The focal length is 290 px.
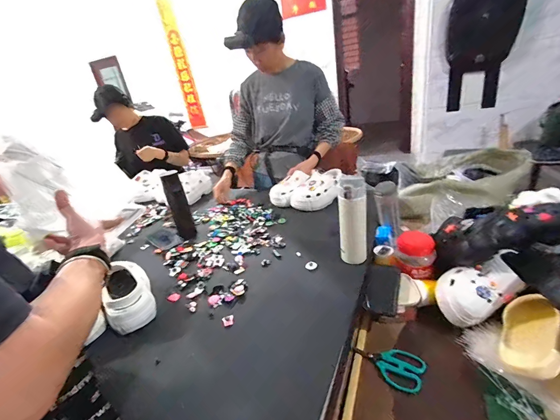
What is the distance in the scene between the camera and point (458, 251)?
2.119 feet

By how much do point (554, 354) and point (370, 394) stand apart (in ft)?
1.010

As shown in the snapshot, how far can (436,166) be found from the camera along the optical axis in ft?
4.406

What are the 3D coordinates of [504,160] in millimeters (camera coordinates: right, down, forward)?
(951, -211, 1219)

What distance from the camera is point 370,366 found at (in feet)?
1.930

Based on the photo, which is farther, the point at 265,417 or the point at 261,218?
the point at 261,218

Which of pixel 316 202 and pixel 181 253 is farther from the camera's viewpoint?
pixel 316 202

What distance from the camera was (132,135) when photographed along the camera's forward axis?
5.503ft

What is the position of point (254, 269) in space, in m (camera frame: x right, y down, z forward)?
(-0.068, 0.160, 0.780)

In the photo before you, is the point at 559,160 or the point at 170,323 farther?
the point at 559,160

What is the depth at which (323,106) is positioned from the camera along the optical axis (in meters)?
1.219

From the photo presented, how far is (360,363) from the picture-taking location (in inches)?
23.60

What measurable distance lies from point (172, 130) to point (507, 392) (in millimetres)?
1873

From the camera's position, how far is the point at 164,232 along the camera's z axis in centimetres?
106.9

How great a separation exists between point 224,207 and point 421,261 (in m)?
0.750

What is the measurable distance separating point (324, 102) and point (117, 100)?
113.7 cm

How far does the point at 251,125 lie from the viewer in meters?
1.272

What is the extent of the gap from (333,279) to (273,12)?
90.4 centimetres

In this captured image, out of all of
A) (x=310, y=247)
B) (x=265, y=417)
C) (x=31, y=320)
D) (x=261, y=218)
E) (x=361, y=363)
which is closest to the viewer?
(x=31, y=320)

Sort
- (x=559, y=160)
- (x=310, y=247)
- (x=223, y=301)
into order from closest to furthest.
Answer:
(x=223, y=301) → (x=310, y=247) → (x=559, y=160)

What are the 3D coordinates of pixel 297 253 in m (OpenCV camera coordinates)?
(0.050, 0.124, 0.811)

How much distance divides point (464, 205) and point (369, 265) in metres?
0.527

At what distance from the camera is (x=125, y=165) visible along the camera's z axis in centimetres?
186.1
